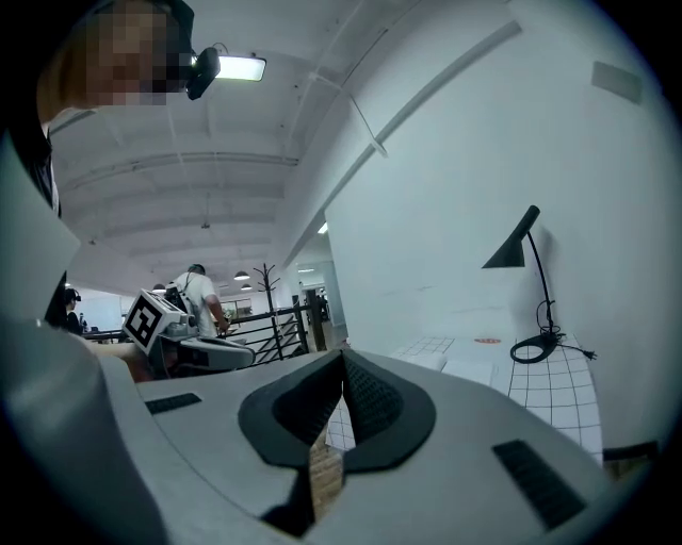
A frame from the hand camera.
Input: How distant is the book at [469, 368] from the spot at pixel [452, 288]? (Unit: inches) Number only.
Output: 16.6
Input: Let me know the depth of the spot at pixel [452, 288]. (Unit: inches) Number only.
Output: 29.3
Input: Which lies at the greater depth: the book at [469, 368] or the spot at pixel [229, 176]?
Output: spot at pixel [229, 176]
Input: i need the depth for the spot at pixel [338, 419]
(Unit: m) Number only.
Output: 0.418
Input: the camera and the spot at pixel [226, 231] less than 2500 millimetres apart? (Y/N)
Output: N.
